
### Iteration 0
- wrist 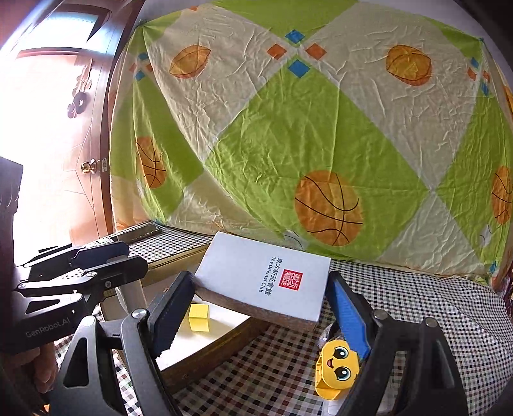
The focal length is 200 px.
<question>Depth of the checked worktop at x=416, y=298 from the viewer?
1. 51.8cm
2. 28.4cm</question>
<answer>2. 28.4cm</answer>
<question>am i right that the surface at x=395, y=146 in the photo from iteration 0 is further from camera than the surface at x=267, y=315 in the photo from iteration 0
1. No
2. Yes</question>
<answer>2. Yes</answer>
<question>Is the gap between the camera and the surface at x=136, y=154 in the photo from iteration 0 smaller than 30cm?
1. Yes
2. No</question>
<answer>2. No</answer>

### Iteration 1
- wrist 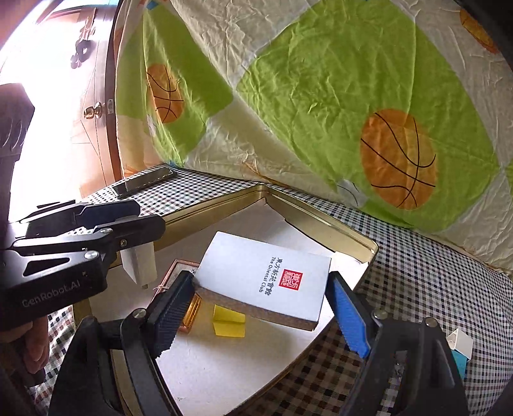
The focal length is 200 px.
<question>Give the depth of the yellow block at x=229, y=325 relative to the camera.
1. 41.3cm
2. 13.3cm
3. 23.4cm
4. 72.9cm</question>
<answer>2. 13.3cm</answer>
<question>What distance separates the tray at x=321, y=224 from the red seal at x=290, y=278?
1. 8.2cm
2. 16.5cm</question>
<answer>2. 16.5cm</answer>
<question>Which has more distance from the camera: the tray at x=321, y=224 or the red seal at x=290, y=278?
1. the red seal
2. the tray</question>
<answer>2. the tray</answer>
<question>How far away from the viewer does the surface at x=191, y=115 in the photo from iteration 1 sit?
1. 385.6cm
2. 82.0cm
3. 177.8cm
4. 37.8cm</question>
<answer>4. 37.8cm</answer>
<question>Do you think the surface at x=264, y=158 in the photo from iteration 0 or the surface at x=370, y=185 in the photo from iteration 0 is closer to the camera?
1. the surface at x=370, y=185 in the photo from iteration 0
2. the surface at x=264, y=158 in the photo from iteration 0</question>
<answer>1. the surface at x=370, y=185 in the photo from iteration 0</answer>
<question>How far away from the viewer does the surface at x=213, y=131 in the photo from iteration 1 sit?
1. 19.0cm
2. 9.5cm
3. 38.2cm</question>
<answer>3. 38.2cm</answer>
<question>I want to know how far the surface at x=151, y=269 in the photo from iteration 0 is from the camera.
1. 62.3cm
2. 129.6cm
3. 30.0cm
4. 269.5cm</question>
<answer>3. 30.0cm</answer>
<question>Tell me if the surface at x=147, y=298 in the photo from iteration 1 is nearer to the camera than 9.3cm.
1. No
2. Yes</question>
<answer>1. No</answer>
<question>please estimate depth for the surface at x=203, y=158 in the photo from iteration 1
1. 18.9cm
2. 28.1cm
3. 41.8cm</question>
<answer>3. 41.8cm</answer>
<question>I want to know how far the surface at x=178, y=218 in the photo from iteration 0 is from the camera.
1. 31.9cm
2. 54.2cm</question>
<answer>2. 54.2cm</answer>
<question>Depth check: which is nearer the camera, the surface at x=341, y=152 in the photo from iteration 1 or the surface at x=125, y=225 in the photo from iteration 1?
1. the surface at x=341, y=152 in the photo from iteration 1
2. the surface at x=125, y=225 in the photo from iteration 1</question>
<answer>2. the surface at x=125, y=225 in the photo from iteration 1</answer>
